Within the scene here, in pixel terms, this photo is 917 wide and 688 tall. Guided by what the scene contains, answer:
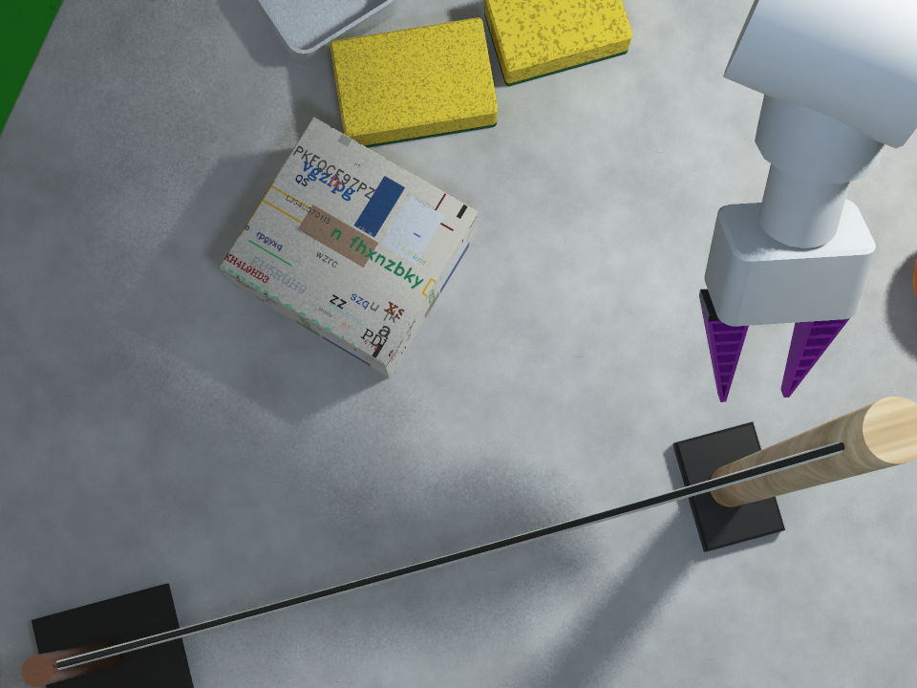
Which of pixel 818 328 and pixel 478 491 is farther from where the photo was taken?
pixel 478 491

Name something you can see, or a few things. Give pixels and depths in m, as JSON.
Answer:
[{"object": "box", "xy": [351, 247], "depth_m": 1.068}]

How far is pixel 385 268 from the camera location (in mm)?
1066

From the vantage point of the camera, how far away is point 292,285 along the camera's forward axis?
1.064 m

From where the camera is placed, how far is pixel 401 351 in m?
1.104

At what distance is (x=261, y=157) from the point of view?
3.775ft

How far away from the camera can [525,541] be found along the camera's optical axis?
90.5 centimetres

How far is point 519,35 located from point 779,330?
28.9 cm

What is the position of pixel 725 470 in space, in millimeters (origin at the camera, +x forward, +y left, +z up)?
(1041, -181, -86)

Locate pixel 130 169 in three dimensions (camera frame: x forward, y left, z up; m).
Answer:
(1.150, 0.246, 0.130)

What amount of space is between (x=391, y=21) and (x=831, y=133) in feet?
1.596

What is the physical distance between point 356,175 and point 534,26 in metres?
0.178

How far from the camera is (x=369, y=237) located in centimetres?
106.9

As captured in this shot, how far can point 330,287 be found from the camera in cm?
106.4

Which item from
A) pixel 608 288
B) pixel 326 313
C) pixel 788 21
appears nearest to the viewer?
pixel 788 21

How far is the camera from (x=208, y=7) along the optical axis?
46.00 inches

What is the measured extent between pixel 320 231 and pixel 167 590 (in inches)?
10.89

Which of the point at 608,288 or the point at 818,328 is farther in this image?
the point at 608,288
